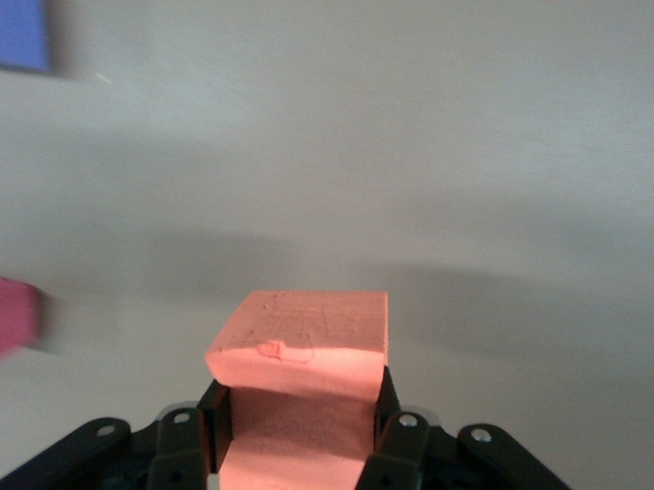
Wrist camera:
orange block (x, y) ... (304, 348)
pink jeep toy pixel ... no pink jeep toy visible
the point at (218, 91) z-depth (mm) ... 312
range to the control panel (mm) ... not in view
